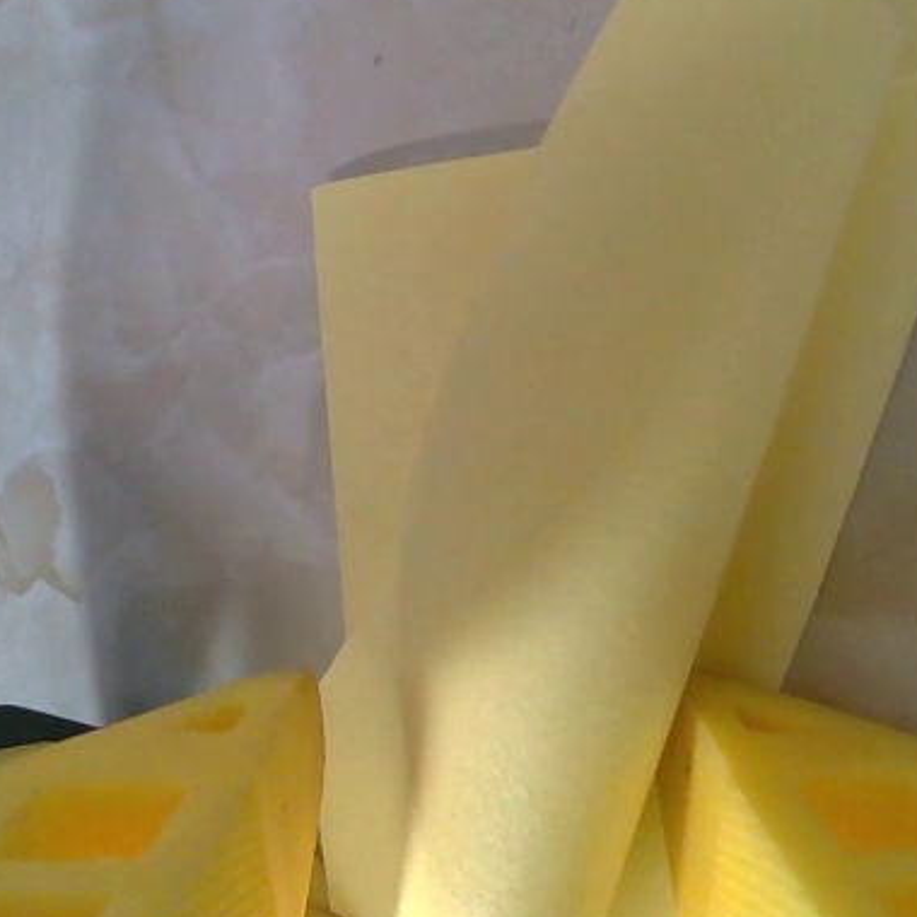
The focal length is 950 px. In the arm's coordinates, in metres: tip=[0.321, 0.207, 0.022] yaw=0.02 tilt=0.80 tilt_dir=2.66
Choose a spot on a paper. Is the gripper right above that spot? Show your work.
Paper: at (503, 686)
Spot straight below the gripper: (496, 718)
Offset right in the image ~ 0.002 m
Offset up in the image ~ 0.004 m
Image right, in the arm's axes = (cos(yaw), sin(yaw)) = (cos(0.02), sin(0.02)) = (1.000, 0.020)
Image up, in the arm's axes = (-sin(yaw), cos(yaw)) = (-0.020, 1.000)
Move = offset right * image right + offset up * image up = 0.002 * (1.000, 0.020) + 0.004 * (-0.020, 1.000) = (0.002, 0.004) m
Goal = tip + move = (0.321, 0.207) + (0.002, 0.004) = (0.323, 0.211) m
Length of the move = sqrt(0.002**2 + 0.004**2) = 0.004 m
Lined up (within 0.02 m)? 0.004 < 0.02, so yes
